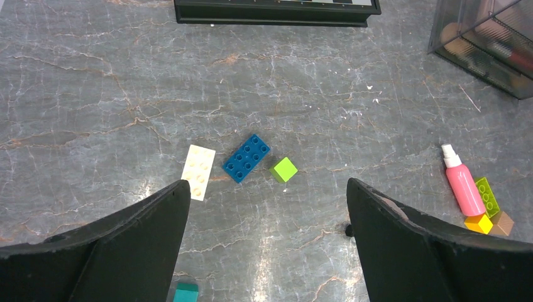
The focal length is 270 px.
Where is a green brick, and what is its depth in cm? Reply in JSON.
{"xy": [482, 184], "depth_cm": 46.8}
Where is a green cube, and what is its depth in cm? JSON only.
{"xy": [283, 170], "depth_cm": 35.7}
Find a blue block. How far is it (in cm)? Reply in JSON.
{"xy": [254, 149], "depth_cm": 36.4}
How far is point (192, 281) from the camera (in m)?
0.33
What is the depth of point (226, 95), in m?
0.37
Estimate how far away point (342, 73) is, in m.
0.44
